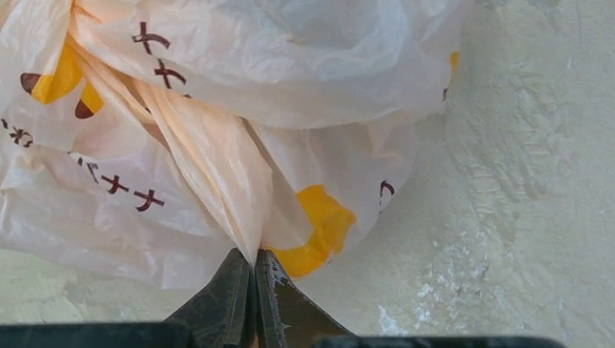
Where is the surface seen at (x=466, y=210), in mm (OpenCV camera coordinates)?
(89, 21, 268)

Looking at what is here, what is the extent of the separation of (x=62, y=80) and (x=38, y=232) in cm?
5.7

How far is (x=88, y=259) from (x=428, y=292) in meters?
0.192

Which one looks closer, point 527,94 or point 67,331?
point 67,331

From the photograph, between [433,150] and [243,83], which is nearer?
[243,83]

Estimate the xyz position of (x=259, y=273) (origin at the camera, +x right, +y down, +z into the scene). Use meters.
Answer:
(-0.013, 0.027, 0.122)

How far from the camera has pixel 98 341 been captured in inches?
1.26

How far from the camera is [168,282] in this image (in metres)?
0.160

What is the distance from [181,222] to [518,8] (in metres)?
0.220

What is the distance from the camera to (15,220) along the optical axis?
0.475 feet

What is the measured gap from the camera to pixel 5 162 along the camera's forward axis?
0.141m

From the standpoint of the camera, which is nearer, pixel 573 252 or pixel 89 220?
pixel 89 220

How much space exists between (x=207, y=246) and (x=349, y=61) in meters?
0.075

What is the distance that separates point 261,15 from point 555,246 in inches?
8.84

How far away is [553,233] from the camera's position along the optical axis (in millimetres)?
265

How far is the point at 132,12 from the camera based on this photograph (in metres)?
0.118

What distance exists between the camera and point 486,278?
269 millimetres

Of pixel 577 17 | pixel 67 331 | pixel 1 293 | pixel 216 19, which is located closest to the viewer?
pixel 67 331

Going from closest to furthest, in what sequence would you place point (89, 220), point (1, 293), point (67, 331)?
point (67, 331)
point (89, 220)
point (1, 293)

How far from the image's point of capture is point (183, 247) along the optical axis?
15.4 cm

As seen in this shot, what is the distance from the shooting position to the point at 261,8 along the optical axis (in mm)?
117

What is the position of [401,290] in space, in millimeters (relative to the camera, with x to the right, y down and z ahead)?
(54, 68, 273)

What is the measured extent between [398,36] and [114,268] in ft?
0.396
